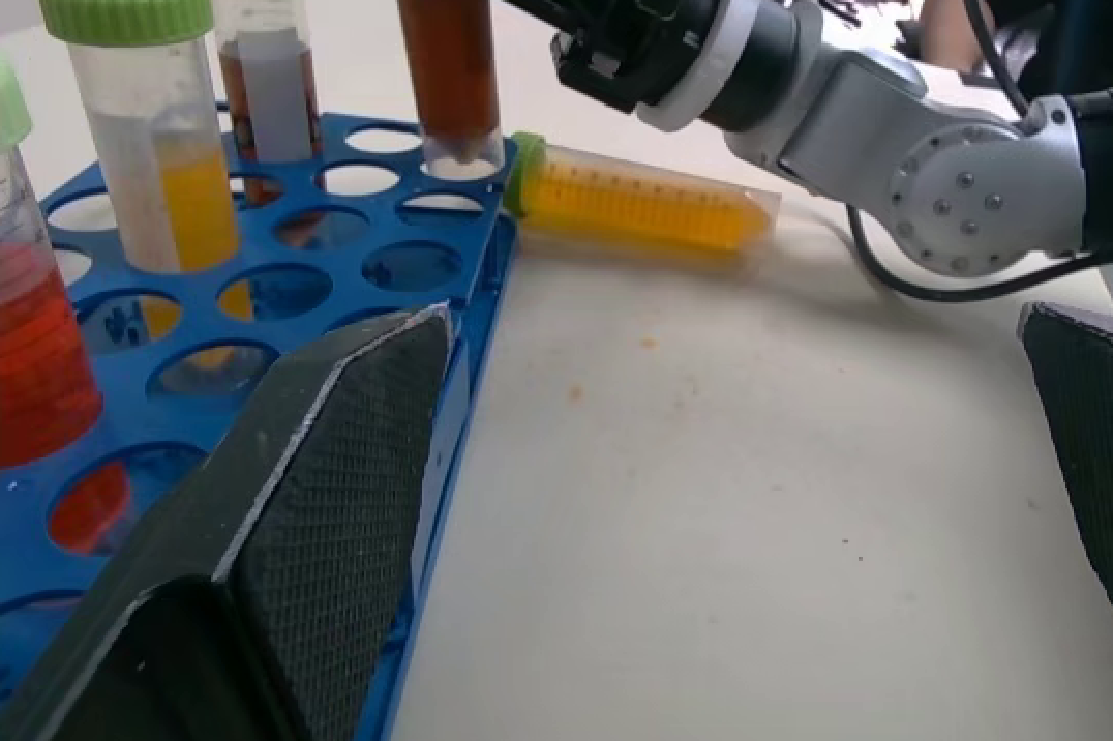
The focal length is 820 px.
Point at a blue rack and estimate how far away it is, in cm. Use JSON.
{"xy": [325, 259], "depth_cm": 23.1}
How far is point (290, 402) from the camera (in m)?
0.070
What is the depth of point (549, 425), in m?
0.248
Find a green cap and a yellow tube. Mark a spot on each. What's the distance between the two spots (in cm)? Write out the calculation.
Green cap: pixel (114, 5), depth ≈ 18.1 cm
Yellow tube: pixel (565, 191), depth ≈ 34.1 cm
Gap in the image plane ≈ 8.7 cm
Depth gap = 34.1 - 18.1 = 16.0 cm
Total distance = sqrt(gap in the image plane^2 + depth gap^2) = sqrt(8.7^2 + 16.0^2) = 18.2 cm
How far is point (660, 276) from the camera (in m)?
0.324
